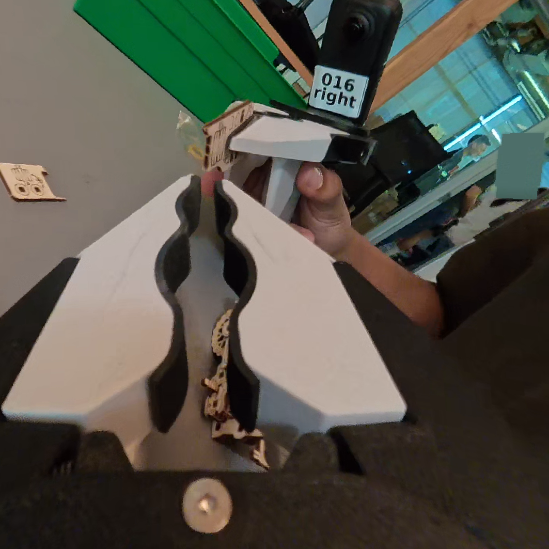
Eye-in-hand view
How far does the green bin at x=174, y=27 lie from the point of view of this shot (m)? Return JSON.
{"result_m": 0.370}
Between pixel x=26, y=236 and pixel x=348, y=204, which is further from where the shot was taken? Return JSON.
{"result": "pixel x=348, y=204"}
Identify whichever of pixel x=208, y=153 and pixel x=444, y=259 lies farther from the camera. Return JSON.
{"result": "pixel x=444, y=259"}
Distance of pixel x=444, y=259 relative to the green bin at x=174, y=27 (m)? Return JSON.
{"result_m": 2.854}
